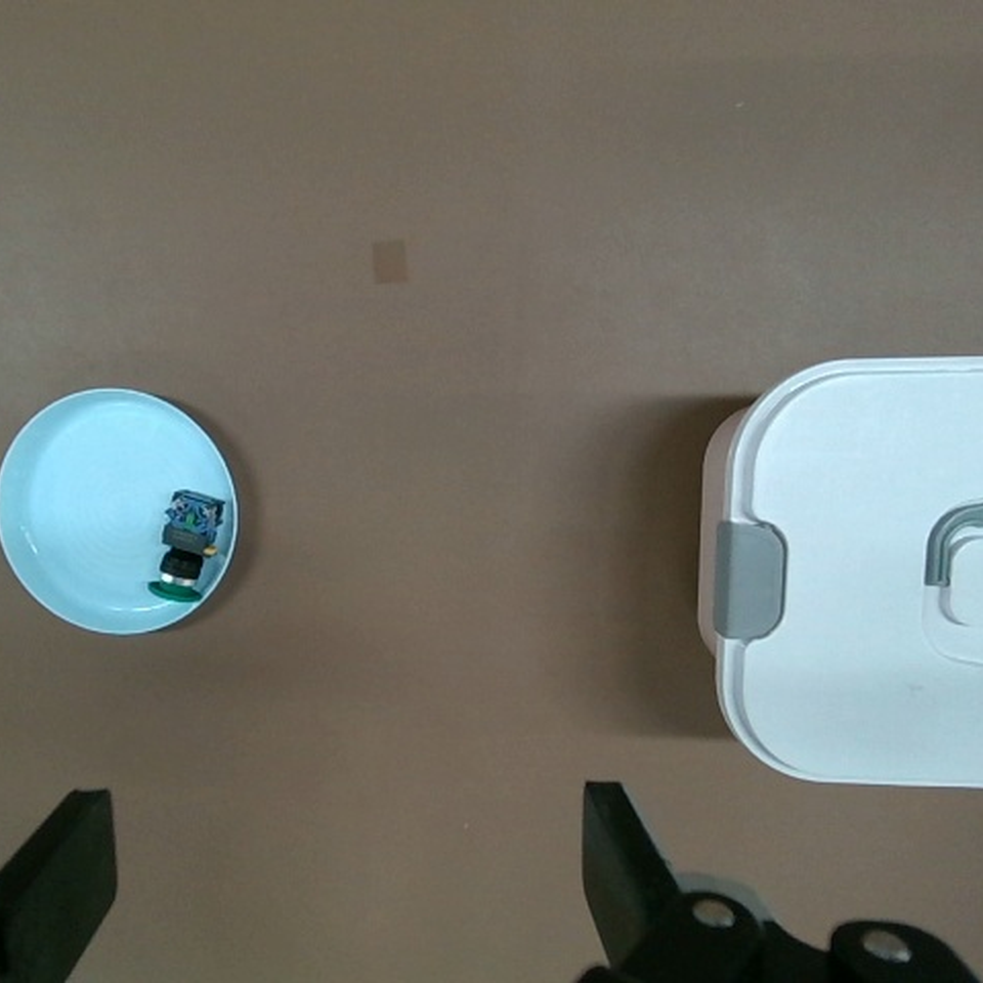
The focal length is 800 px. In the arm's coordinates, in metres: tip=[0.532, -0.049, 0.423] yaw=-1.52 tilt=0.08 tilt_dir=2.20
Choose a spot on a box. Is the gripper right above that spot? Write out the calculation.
Box: at (889, 574)
Spot straight below the gripper: (429, 507)
Error right in the image ≈ 0.255 m
Error up in the image ≈ -0.016 m
Image right, in the arm's axes = (cos(yaw), sin(yaw)) = (cos(-1.52), sin(-1.52)) = (0.051, -0.999)
Image up, in the arm's axes = (-sin(yaw), cos(yaw)) = (0.999, 0.051)
Move = error right × image right + error up × image up = 0.255 × (0.051, -0.999) + (-0.016) × (0.999, 0.051) = (-0.003, -0.256) m
Target = tip + move = (0.532, -0.049) + (-0.003, -0.256) = (0.529, -0.305) m
Length of the move = √((-0.003)² + (-0.256)²) = 0.256 m
Lined up (within 0.02 m)? 0.256 ≥ 0.02, so no
